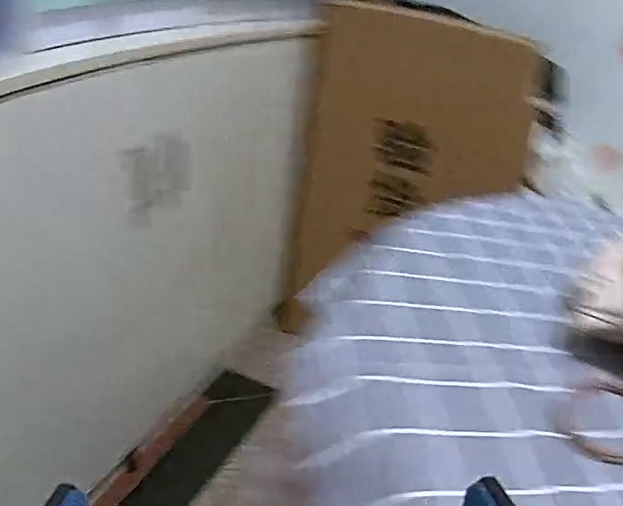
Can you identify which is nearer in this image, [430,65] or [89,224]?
[89,224]

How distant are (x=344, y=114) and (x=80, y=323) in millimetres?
692

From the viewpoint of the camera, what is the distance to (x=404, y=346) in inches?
11.83

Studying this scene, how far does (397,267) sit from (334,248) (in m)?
0.902

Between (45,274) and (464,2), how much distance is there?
1.465m

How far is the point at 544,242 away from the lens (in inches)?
17.88

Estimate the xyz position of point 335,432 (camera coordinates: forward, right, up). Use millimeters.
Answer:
(248, 12, -83)

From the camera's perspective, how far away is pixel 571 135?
1.522m

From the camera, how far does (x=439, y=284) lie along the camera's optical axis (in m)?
0.365

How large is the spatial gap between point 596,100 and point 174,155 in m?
1.334

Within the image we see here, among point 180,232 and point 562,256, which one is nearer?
point 562,256

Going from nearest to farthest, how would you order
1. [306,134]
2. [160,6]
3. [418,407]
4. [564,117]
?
[418,407], [160,6], [306,134], [564,117]

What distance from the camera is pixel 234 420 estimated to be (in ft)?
3.755

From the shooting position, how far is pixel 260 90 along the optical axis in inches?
38.79

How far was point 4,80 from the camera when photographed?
0.508 meters

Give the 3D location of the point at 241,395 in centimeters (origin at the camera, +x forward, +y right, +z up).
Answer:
(121.8, -15.6, -32.0)

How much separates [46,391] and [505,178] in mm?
906

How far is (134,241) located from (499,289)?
0.561 meters

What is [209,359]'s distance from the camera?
3.671 ft

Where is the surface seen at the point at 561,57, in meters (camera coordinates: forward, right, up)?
(1.508, 0.761, 0.620)

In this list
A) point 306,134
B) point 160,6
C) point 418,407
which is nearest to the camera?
point 418,407

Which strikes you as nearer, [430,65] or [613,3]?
[430,65]

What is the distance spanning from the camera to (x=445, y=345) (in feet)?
1.001
